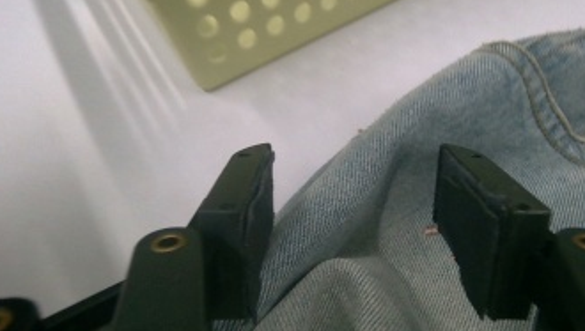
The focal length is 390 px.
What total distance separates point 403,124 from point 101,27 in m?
0.198

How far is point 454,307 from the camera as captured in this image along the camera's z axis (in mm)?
113

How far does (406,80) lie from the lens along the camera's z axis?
183 mm

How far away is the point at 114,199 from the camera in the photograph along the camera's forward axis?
170mm

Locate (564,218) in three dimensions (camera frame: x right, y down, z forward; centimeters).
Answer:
(9.6, 1.9, 12.9)

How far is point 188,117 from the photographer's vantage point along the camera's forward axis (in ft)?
0.614

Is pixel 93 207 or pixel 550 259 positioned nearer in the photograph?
pixel 550 259

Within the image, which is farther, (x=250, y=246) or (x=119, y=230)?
(x=119, y=230)

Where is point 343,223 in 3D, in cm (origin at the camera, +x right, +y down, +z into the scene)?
(1.4, 1.6, 10.4)

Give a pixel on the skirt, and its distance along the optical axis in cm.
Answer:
(568, 114), 14.2 cm

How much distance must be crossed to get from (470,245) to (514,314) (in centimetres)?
1.5

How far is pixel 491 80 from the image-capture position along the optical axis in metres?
0.123

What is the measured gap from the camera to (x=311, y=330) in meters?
0.098

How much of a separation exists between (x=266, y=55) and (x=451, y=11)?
0.105 metres

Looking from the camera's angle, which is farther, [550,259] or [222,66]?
[222,66]

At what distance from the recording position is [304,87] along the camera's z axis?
0.188m

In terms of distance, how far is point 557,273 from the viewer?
5.9 centimetres

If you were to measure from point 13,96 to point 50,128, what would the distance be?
3.5 cm
